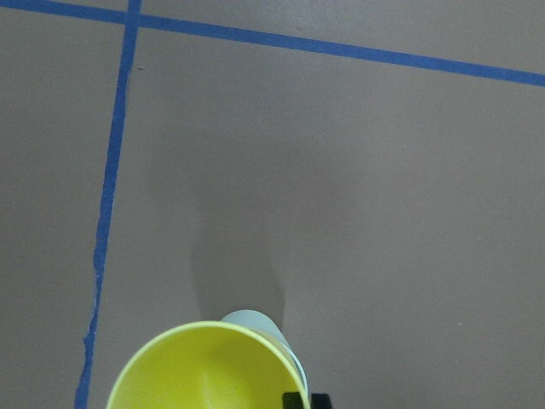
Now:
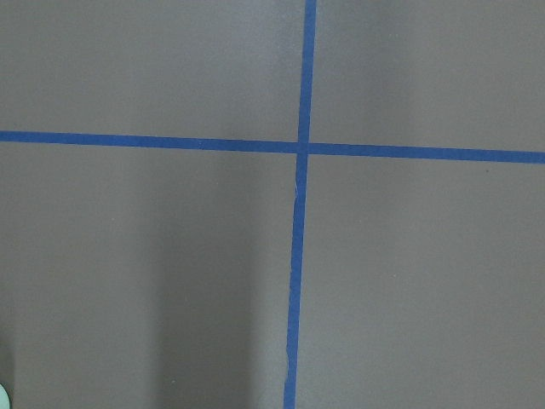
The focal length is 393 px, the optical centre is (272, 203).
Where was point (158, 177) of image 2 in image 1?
[457, 106]
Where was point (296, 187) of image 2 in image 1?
out of view
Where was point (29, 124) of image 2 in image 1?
[316, 31]
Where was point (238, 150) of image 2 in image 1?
[539, 85]
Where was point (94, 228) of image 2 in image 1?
[384, 155]
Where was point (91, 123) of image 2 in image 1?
[388, 39]
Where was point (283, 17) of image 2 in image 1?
out of view
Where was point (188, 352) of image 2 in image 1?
[475, 293]
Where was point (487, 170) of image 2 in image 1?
out of view
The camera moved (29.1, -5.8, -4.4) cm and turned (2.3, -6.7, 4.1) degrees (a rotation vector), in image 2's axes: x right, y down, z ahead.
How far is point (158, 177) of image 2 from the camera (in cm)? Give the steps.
Same point in image 1: (457, 106)
Lens distortion: small
Corrected for the turn = (457, 106) rotated by (-2.3, 6.7, -4.1) degrees = (507, 102)
Parallax in x = 507 - 158 = 349 px
Pixels from centre = 507 - 272 = 235 px
Depth = (focal length × move right - pixels from centre × move ahead) / parallax = (393 × 29.1 - 235 × (-4.4)) / 349 = (11436.3 - (-1034)) / 349 = 12470.3 / 349 = 35.7 cm
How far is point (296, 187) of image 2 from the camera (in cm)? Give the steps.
Same point in image 1: out of view, so can't triangulate
Depth ≈ 35.1 cm
